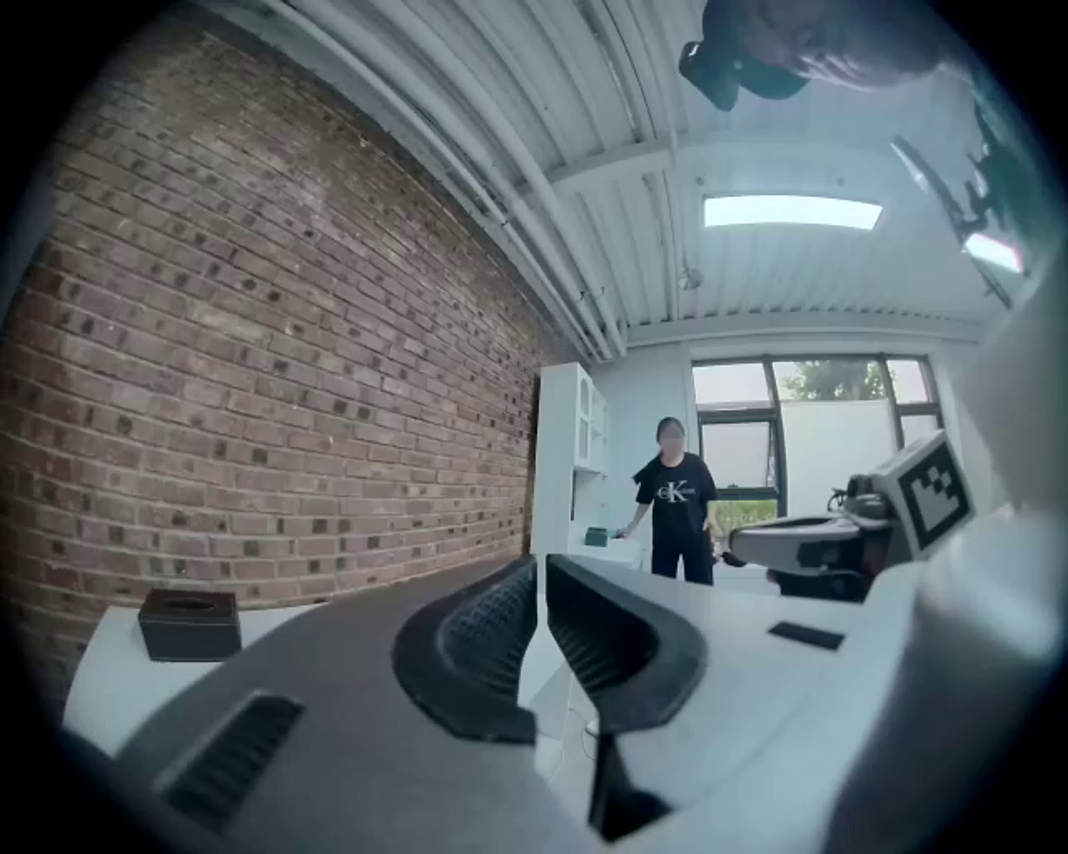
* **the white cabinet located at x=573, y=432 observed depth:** 145.3cm
